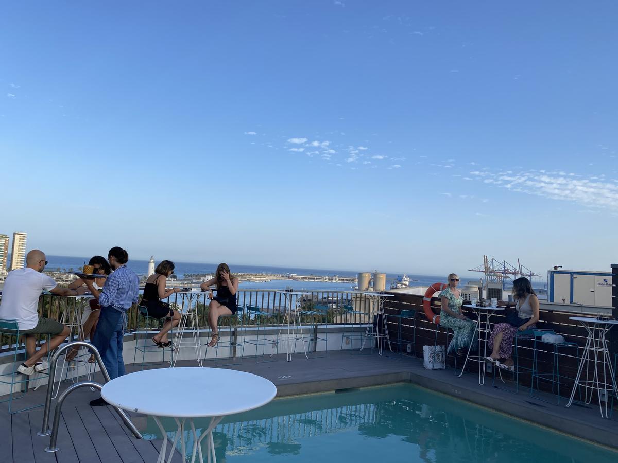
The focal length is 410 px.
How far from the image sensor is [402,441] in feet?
14.1

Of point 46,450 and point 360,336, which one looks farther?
point 360,336

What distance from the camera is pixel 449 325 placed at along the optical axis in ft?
21.1

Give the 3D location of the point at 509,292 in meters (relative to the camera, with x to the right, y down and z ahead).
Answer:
(7.26, 2.23, 14.84)

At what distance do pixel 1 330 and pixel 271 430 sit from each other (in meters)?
2.75

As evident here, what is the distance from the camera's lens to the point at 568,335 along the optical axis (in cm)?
534

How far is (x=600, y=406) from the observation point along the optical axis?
15.2ft

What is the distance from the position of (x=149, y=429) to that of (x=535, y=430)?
419 centimetres

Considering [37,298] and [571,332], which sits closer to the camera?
[37,298]

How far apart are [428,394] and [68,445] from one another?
15.2ft

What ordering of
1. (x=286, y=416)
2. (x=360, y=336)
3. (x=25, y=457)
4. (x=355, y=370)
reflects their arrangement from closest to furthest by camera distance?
(x=25, y=457), (x=286, y=416), (x=355, y=370), (x=360, y=336)

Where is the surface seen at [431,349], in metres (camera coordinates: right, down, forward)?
(2.01, 1.94, 6.72)

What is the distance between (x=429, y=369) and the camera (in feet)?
21.8

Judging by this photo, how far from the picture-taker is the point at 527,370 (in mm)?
5820

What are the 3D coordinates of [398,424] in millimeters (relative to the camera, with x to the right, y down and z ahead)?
(1050, 2273, 4809)

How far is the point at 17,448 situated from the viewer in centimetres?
293

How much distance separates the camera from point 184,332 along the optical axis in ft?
21.0

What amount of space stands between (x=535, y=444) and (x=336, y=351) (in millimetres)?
4049

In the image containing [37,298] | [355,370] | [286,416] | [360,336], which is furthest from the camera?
[360,336]

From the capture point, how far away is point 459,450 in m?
4.13

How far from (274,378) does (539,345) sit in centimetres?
371

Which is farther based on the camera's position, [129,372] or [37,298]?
[129,372]

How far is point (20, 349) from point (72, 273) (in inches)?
57.5
